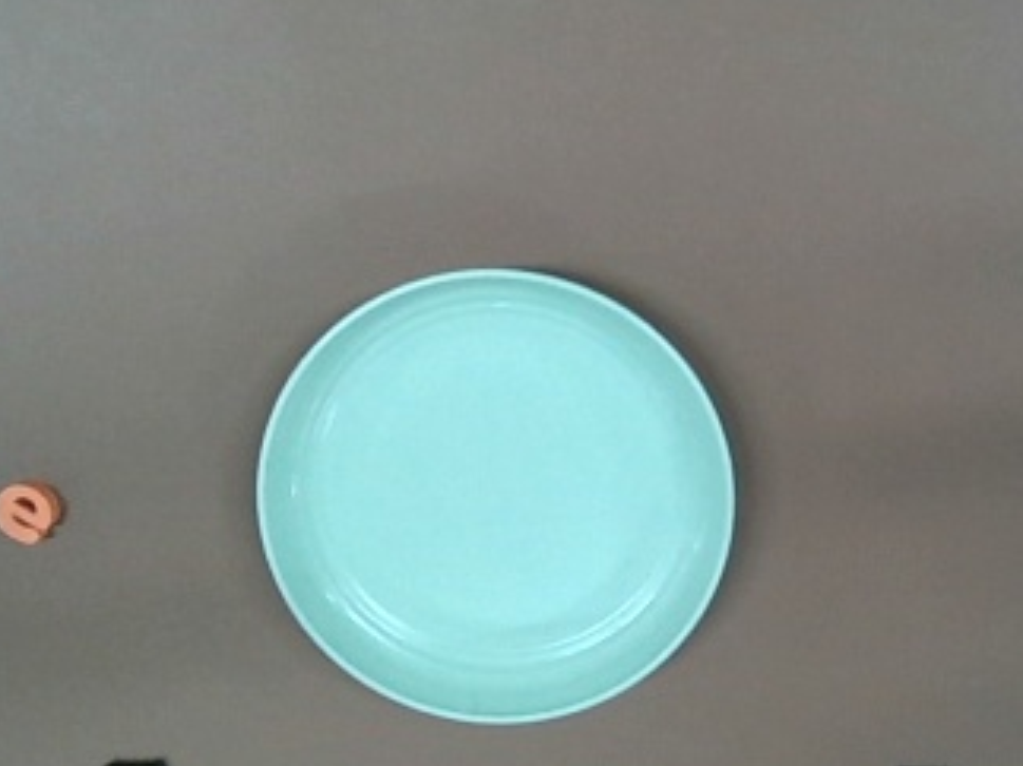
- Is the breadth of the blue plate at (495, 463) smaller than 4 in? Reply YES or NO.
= NO.
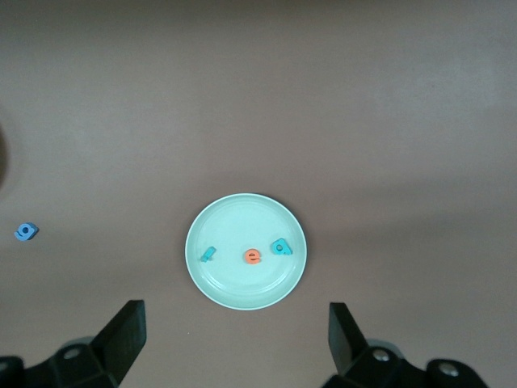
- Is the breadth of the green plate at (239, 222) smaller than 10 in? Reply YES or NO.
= YES.
